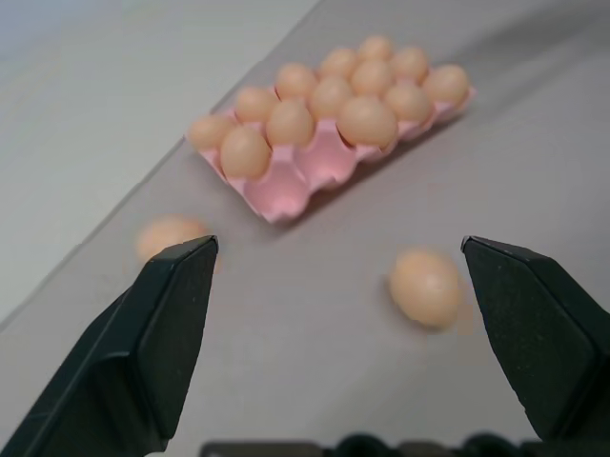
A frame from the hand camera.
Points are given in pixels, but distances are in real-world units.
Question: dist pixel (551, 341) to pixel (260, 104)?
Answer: approx 29.1 cm

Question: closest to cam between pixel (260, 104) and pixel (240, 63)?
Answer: That's pixel (260, 104).

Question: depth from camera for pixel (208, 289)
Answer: It's roughly 9.4 cm from the lens.

